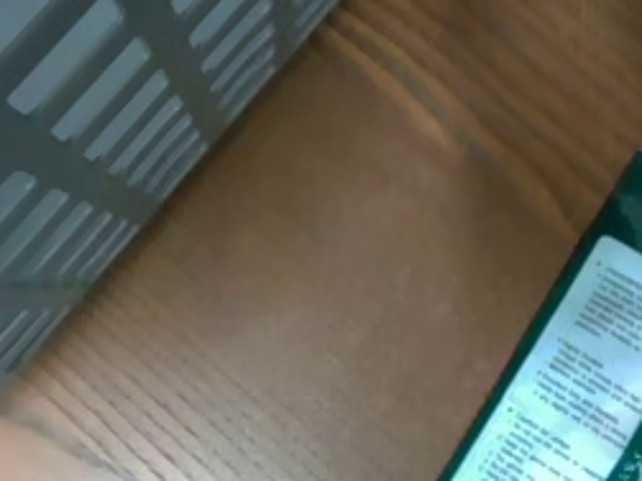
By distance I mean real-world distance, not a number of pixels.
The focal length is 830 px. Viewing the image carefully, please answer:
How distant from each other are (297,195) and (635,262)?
14.2 centimetres

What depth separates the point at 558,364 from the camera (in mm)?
324

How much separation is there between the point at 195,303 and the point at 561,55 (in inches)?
7.27

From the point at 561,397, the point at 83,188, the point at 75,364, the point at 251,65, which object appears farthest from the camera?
the point at 75,364

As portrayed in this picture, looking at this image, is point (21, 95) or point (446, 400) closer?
point (21, 95)

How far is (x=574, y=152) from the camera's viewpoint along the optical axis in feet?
1.12

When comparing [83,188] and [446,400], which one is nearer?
[83,188]

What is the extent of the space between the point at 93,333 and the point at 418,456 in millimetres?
139

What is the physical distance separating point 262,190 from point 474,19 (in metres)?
0.12

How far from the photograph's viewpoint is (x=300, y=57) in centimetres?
35.6

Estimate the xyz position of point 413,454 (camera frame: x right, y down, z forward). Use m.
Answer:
(0.037, 0.086, 0.328)

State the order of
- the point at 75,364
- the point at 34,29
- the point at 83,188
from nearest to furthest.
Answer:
the point at 34,29
the point at 83,188
the point at 75,364

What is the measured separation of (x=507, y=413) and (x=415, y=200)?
94 millimetres

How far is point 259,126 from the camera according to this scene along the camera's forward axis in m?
0.35

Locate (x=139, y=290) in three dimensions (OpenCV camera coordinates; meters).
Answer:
(-0.072, 0.021, 0.345)

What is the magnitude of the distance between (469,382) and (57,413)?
0.17 meters

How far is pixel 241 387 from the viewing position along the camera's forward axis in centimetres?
33.6

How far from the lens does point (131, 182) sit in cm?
25.3

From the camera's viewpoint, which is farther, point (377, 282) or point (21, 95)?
point (377, 282)

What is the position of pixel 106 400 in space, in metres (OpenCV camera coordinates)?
(-0.084, 0.064, 0.339)

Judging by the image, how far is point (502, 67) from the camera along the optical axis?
1.146 ft

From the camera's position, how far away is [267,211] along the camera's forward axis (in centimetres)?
34.7

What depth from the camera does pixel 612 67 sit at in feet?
1.14
